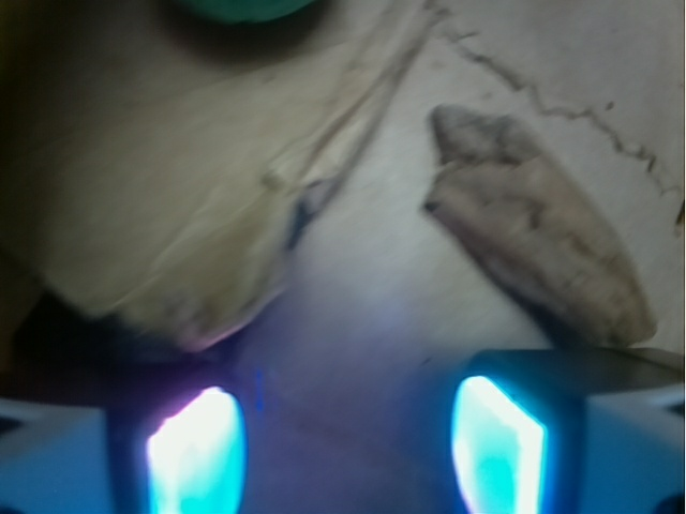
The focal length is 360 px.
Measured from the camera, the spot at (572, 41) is 7.5 centimetres away.
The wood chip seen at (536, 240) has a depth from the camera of 7.4 centimetres.
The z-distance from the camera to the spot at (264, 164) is 7.5 centimetres.
